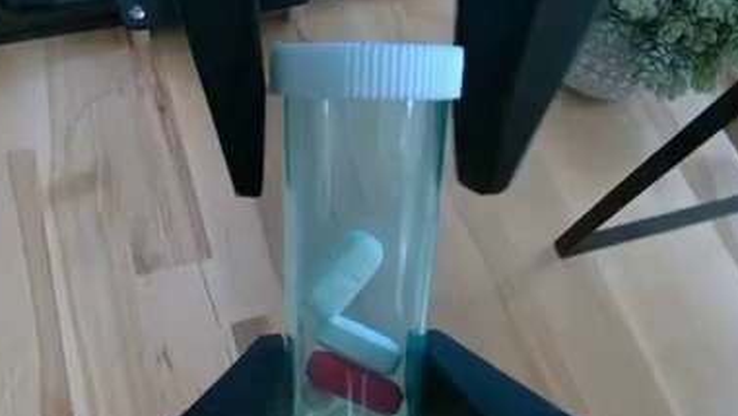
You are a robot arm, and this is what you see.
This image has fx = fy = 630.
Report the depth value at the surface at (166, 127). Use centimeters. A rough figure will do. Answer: 39 centimeters, roughly.
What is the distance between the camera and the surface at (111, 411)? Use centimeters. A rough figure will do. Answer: It's about 30 centimeters away.
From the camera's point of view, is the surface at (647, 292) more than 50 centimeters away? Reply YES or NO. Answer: NO
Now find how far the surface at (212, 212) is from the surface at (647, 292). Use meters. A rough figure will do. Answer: ~0.27 meters
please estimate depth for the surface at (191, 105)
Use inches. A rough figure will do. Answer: Estimated at 16 inches.
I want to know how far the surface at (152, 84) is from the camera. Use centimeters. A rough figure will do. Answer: Approximately 40 centimeters.
